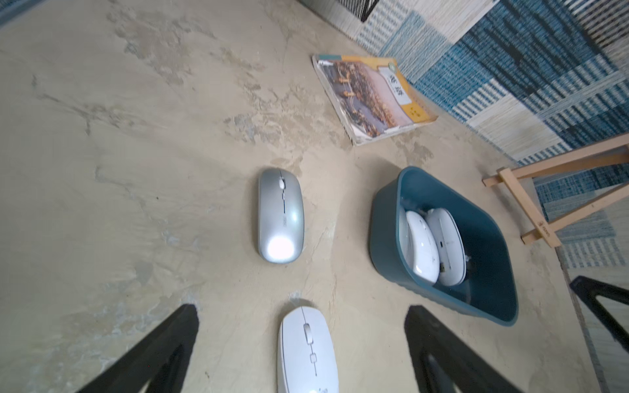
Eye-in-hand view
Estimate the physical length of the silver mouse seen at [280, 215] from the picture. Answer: approx. 104 millimetres
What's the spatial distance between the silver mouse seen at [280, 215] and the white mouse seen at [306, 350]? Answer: approx. 126 millimetres
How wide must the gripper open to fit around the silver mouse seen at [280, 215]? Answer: approx. 53 millimetres
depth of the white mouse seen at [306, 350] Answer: approx. 207 millimetres
